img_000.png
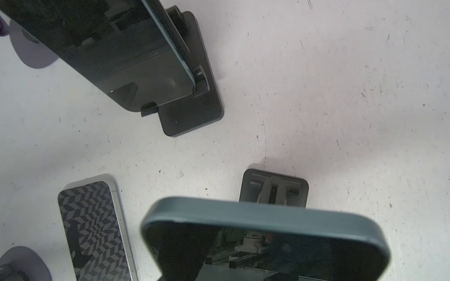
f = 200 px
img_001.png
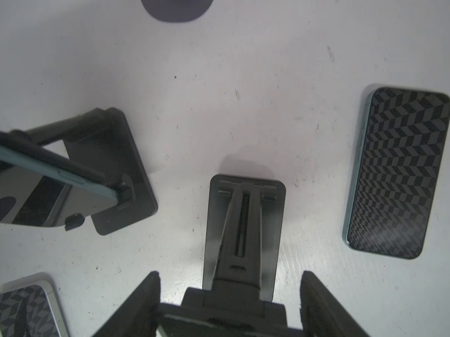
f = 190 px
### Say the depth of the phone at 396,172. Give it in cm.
about 17.5 centimeters

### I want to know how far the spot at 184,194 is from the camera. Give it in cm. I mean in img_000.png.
about 24.0 centimeters

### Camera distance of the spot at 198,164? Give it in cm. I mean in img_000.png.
about 23.9 centimeters

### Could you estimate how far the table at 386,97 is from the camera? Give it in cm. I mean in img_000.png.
about 19.3 centimeters

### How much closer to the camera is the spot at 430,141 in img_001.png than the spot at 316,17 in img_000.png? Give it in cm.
4.9 centimeters

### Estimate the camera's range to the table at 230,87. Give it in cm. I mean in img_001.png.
about 20.2 centimeters

